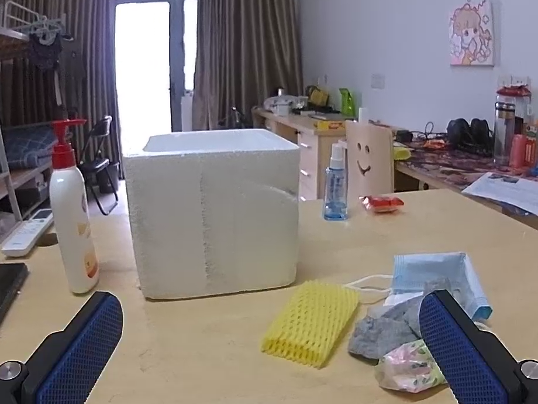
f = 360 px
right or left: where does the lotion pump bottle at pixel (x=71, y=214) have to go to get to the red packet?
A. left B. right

B

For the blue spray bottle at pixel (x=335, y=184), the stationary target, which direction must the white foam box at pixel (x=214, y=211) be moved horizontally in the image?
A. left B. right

B

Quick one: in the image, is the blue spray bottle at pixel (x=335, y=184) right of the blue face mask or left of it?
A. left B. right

A

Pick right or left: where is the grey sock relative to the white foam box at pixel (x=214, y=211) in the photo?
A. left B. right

B

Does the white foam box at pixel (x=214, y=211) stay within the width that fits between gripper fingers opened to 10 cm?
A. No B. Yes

A

